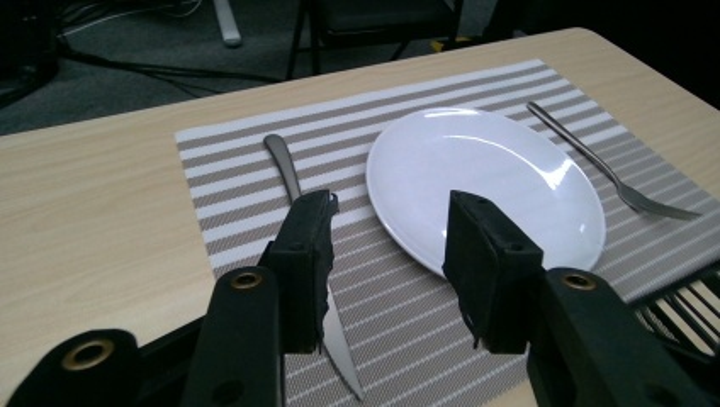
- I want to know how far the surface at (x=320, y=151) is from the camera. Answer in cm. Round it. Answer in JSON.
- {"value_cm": 34}
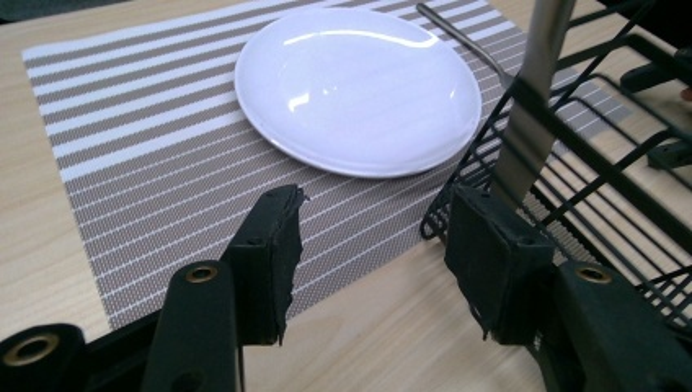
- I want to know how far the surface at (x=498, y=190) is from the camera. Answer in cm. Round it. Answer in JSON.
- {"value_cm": 17}
